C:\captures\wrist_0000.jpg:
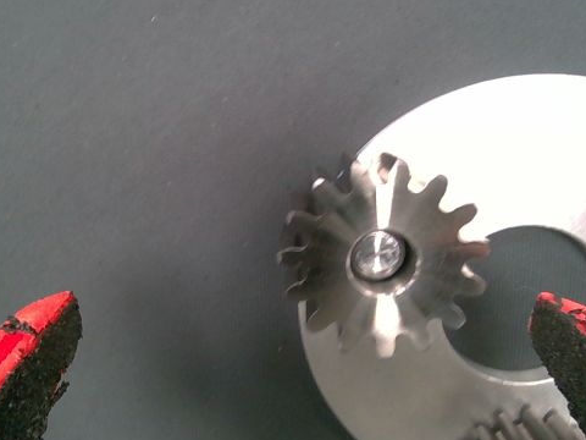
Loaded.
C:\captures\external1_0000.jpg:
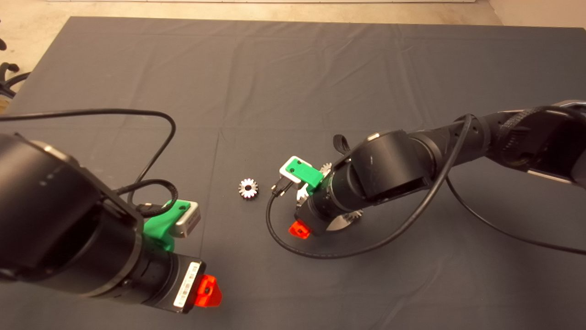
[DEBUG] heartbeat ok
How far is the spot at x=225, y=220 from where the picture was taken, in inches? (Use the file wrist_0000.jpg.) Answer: 6
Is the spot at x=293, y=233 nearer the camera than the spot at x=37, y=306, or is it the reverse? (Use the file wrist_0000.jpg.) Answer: spot at x=37, y=306
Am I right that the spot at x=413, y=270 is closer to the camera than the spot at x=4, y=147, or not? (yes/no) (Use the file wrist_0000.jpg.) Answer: Yes.
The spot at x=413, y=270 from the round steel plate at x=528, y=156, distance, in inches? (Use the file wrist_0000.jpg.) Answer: 2
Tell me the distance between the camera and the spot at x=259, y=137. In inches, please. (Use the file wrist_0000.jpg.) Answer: 6
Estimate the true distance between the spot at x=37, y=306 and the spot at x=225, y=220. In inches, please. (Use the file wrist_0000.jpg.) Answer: 3
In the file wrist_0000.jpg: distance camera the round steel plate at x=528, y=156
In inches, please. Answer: 5
